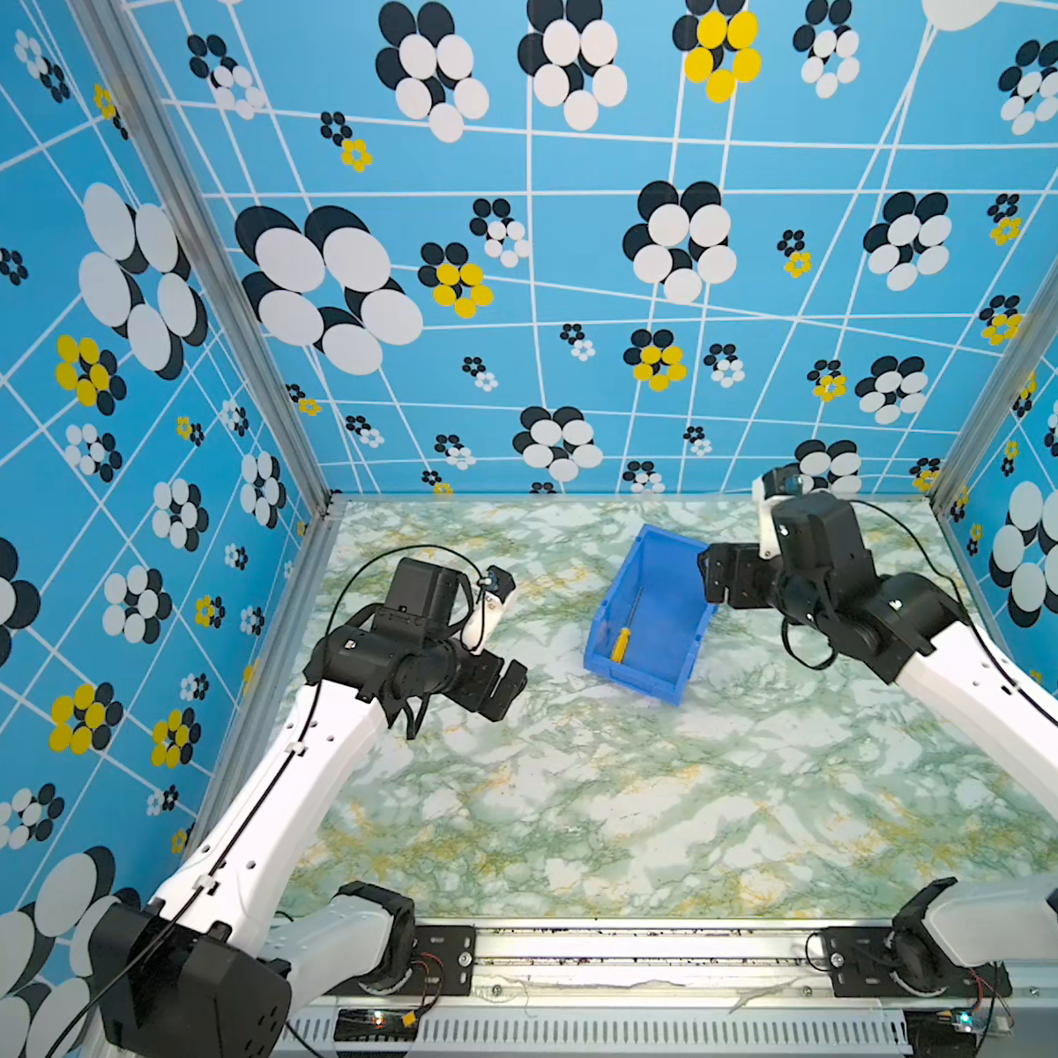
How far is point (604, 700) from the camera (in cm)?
96.5
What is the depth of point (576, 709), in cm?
95.6
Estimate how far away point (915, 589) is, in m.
0.527
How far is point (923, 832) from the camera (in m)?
0.844
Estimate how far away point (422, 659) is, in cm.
55.8
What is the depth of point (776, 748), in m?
0.919
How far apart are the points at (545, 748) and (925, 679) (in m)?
0.560
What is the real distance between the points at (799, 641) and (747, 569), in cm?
42.1
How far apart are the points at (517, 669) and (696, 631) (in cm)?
31.0
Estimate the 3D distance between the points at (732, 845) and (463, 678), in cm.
43.1
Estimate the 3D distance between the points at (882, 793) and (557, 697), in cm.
46.6
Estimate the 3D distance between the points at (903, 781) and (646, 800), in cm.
35.4
